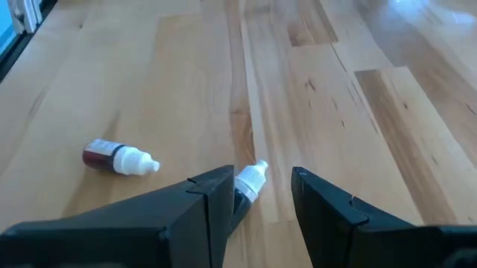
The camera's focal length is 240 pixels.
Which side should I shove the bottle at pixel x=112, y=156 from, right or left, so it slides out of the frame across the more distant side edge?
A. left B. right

A. left

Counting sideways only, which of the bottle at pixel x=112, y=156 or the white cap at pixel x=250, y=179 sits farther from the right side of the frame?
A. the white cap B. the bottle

B. the bottle

